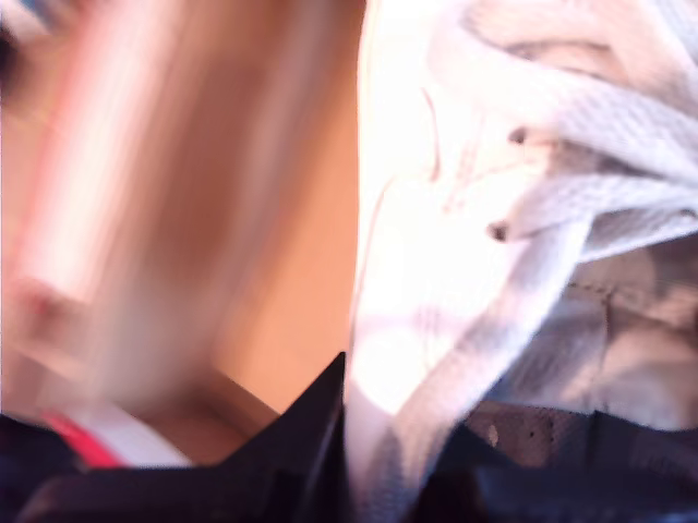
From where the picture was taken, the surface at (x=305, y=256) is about 36.6cm away.
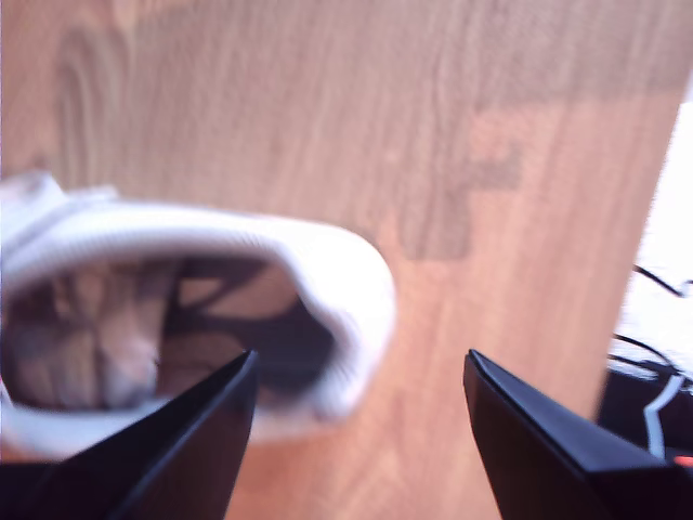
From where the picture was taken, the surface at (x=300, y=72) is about 24.0cm away.
